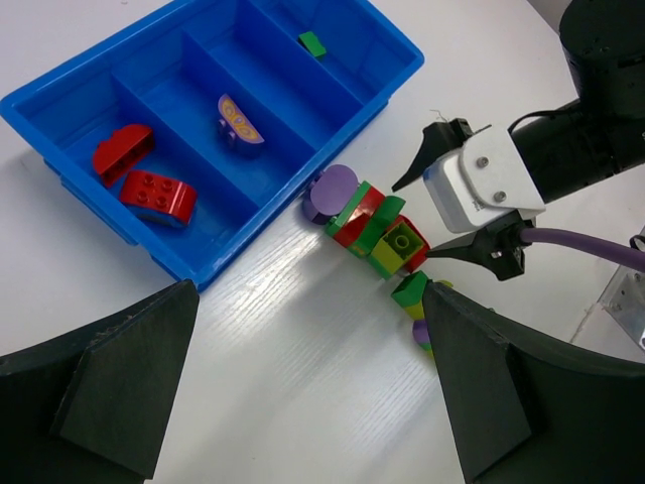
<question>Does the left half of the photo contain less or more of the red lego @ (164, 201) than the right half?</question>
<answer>more</answer>
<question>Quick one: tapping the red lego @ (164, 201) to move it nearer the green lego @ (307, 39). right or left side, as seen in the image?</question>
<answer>left</answer>
